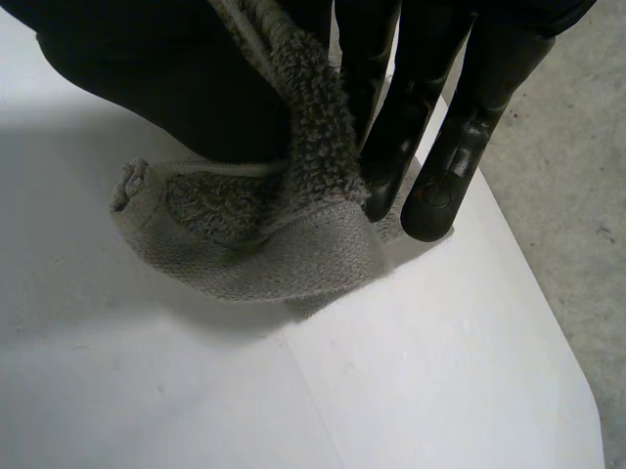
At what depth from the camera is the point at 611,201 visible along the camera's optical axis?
52.3 cm

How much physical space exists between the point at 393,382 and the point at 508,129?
50.6 centimetres

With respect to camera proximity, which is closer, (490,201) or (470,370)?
(470,370)

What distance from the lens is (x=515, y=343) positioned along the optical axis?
383mm

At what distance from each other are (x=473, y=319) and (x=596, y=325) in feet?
1.240

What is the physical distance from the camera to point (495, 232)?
523 millimetres

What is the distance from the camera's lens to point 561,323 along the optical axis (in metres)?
0.585

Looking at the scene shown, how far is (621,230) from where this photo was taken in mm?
522

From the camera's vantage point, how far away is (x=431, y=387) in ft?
0.746

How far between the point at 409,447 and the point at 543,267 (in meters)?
0.502

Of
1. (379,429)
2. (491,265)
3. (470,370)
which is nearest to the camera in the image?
(379,429)

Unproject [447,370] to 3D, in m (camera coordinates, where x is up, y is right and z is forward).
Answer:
(-0.090, 0.089, 0.249)

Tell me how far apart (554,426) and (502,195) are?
1.115 feet

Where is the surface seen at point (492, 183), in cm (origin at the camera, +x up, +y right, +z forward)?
(7.6, 28.7, 60.1)

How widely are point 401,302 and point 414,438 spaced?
78mm

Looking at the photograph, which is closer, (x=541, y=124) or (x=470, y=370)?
(x=470, y=370)

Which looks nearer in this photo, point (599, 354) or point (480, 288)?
point (480, 288)

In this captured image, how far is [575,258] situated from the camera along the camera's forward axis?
559mm

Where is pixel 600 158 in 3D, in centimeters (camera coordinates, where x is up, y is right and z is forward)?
(9.9, 39.6, 52.0)

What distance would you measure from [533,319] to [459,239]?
0.187 m

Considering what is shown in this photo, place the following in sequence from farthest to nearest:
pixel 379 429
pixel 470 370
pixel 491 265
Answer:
pixel 491 265 > pixel 470 370 > pixel 379 429

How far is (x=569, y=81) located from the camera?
52.2cm

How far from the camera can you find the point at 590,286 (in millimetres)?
556
